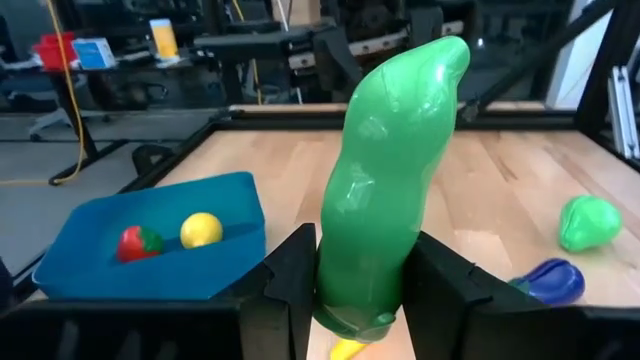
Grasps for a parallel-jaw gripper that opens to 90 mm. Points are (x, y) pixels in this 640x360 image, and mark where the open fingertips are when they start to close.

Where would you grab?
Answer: [[553, 206], [619, 255]]

